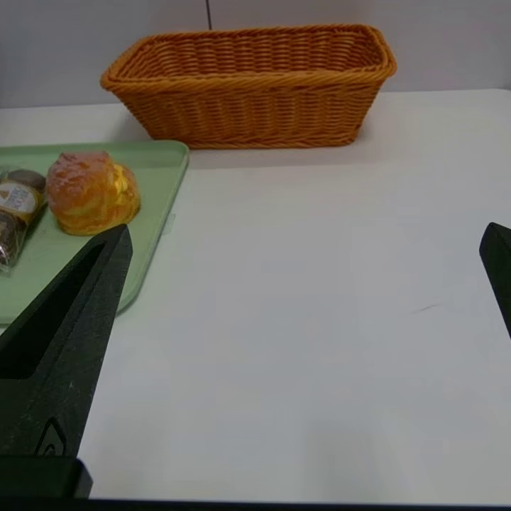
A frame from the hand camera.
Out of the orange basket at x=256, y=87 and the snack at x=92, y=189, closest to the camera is the snack.
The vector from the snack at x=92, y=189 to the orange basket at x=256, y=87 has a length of 17.8 centimetres.
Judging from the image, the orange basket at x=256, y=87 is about 25.4 centimetres long.
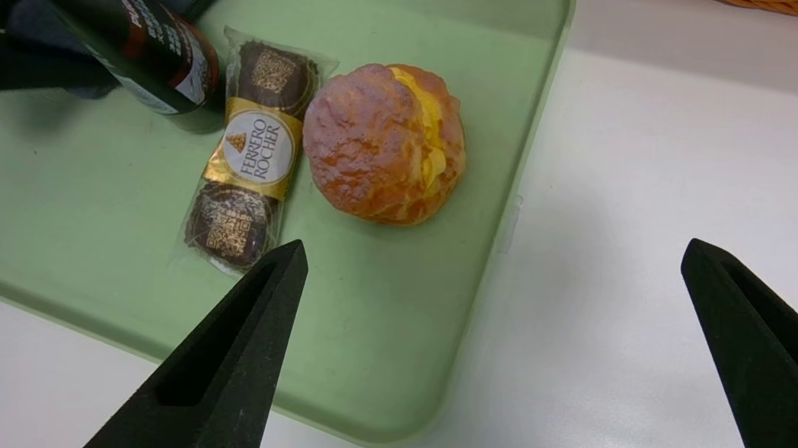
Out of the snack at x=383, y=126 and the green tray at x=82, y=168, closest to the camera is the snack.
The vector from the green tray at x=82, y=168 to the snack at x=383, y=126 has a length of 21.1 centimetres.
